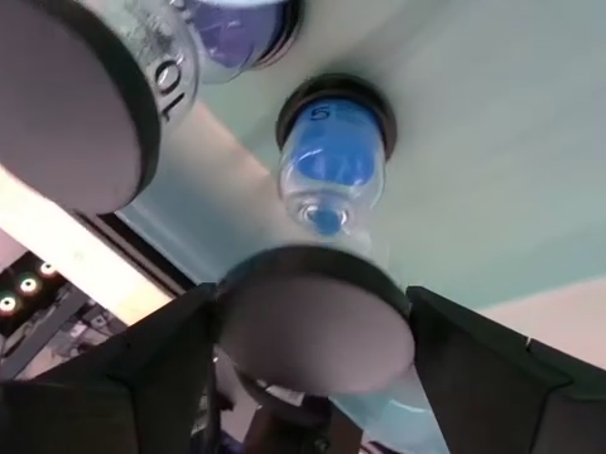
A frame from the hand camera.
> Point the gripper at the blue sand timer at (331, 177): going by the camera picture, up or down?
up
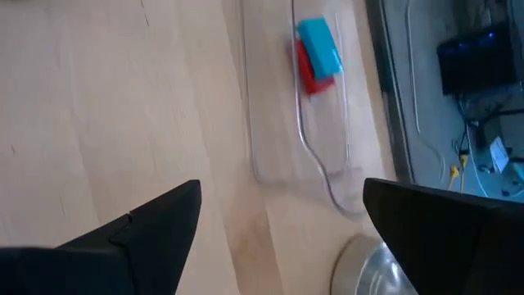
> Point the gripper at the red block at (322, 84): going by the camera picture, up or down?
up
